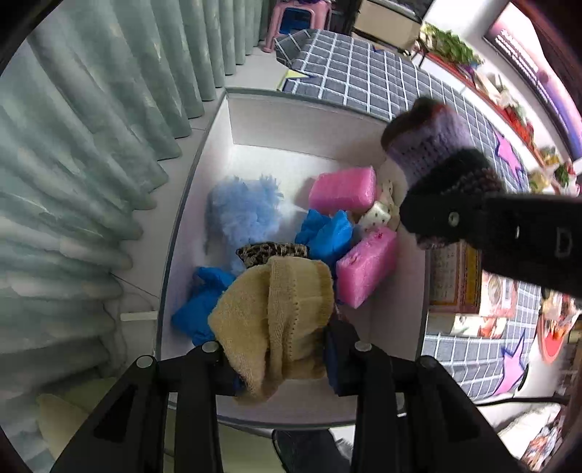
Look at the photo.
distance from camera to pixel x=155, y=382 (centimetres) = 6
distance from camera to pixel x=162, y=298 (centimetres) = 14
distance from camera to pixel x=291, y=328 (centimetres) = 8
distance from camera to pixel x=266, y=331 (centimetres) = 8
distance from camera to pixel x=165, y=207 (centimetres) = 80
distance from camera to pixel x=222, y=213 (centimetres) = 20
